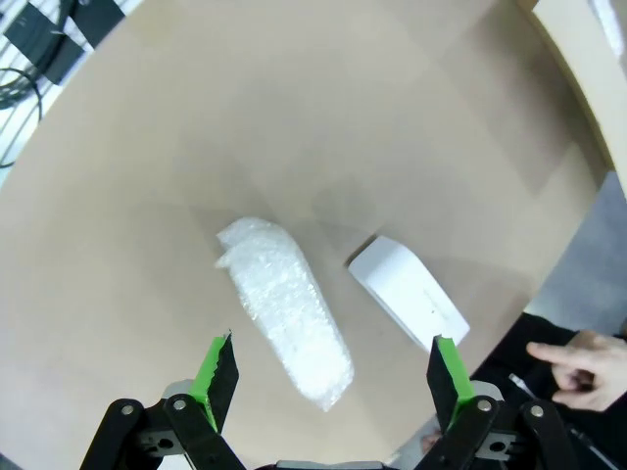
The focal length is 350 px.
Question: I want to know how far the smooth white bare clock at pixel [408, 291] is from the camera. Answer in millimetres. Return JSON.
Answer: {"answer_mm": 301}

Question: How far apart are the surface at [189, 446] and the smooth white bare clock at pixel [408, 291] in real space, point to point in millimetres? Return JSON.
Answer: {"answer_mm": 252}

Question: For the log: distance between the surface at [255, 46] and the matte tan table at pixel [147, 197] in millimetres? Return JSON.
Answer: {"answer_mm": 169}

